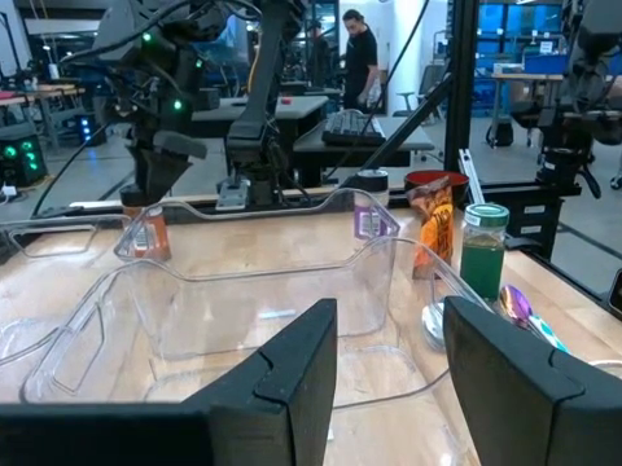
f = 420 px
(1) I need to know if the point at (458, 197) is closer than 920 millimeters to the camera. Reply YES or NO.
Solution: YES
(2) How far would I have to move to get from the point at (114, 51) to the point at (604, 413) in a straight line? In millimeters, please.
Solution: Around 563 millimeters
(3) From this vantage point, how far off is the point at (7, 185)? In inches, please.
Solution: Around 152.6 inches
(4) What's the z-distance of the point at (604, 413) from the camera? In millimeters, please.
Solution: Around 46 millimeters
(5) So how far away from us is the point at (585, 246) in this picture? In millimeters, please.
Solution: Around 2352 millimeters
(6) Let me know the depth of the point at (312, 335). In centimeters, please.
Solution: Around 8.1 centimeters
